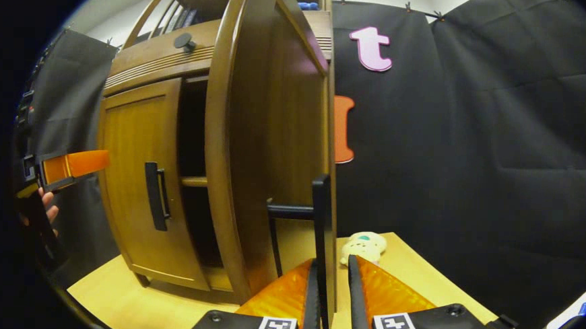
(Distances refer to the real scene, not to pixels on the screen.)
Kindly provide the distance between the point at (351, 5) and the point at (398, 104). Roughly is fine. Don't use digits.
six hundred sixty-one millimetres

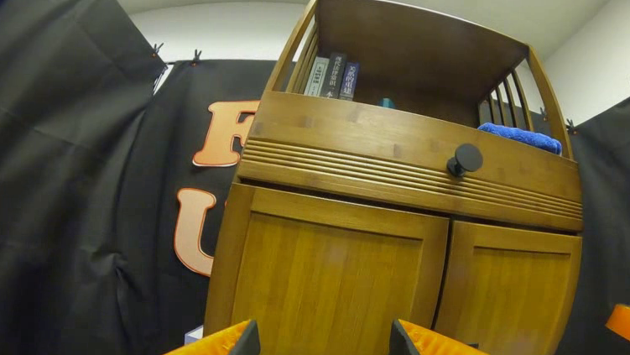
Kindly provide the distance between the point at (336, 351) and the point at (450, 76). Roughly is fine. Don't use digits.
eight hundred sixty-nine millimetres

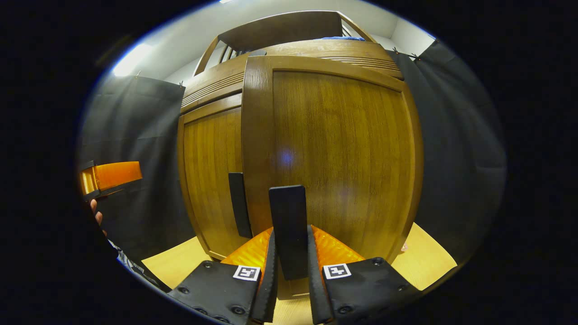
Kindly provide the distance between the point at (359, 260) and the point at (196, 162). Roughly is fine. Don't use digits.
three hundred fifty-three millimetres

